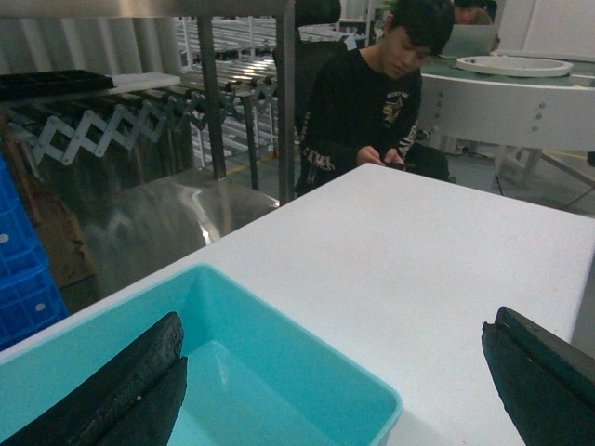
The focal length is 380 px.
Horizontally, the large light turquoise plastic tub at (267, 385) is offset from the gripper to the left.
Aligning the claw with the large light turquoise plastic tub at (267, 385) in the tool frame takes 4 cm left and 24 cm down.
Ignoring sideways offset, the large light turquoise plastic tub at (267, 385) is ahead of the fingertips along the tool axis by 16 cm.
